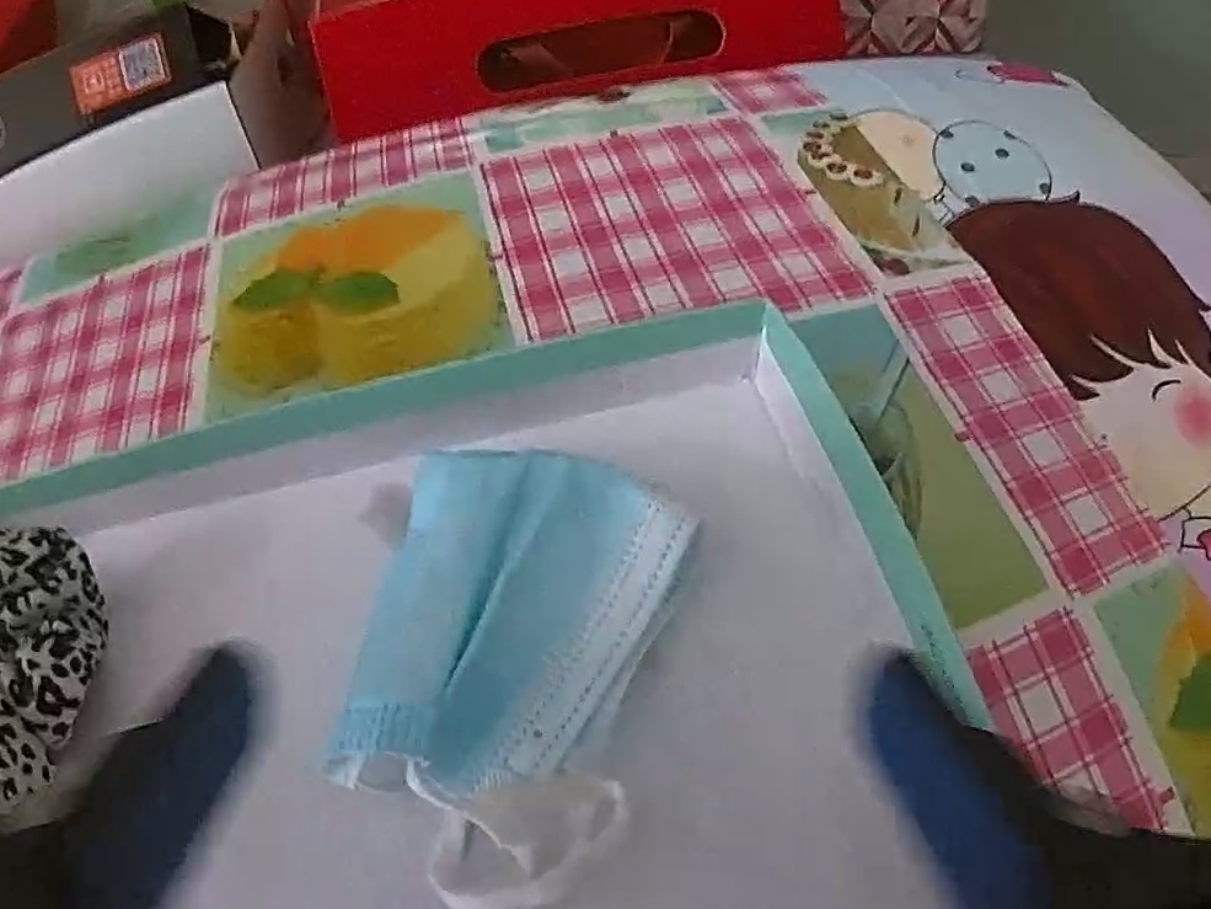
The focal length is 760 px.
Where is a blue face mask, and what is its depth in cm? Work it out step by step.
Location: (524, 595)
Edge pixels: (377, 593), (631, 675)
Span in the image = √((631 − 377)² + (675 − 593)²) = 267 px
Actual span ≈ 6.3 cm
Distance = focal length × actual span / span in the image = 760 × 6.3 / 267 = 17.9 cm
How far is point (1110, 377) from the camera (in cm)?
20.8
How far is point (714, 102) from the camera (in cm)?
32.7
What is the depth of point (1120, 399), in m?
0.20
